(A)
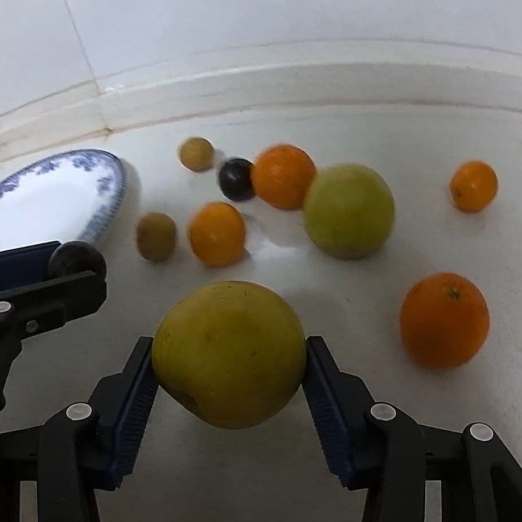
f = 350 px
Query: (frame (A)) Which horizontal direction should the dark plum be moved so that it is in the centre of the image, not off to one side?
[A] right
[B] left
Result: [A] right
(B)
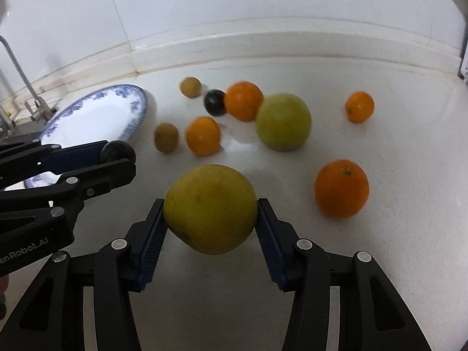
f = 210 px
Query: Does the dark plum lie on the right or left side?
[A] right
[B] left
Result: [B] left
